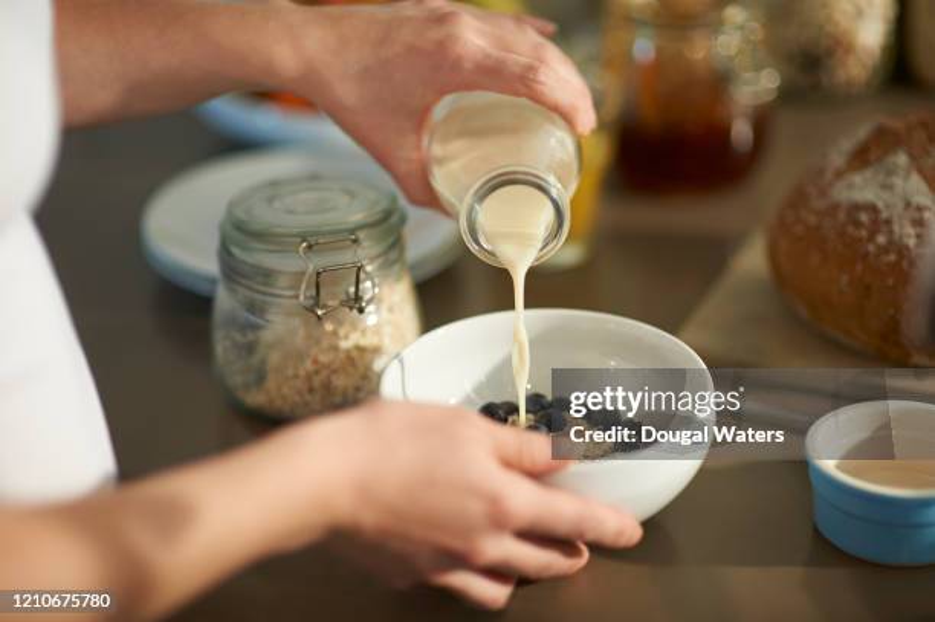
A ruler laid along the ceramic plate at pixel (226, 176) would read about 18.4 cm.
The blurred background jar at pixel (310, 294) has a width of 9.9 cm.
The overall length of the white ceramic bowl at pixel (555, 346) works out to 14.6 cm.
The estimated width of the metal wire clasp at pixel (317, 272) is 3.4 cm.
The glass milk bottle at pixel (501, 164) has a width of 6.7 cm.
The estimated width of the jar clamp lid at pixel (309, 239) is 9.0 cm.
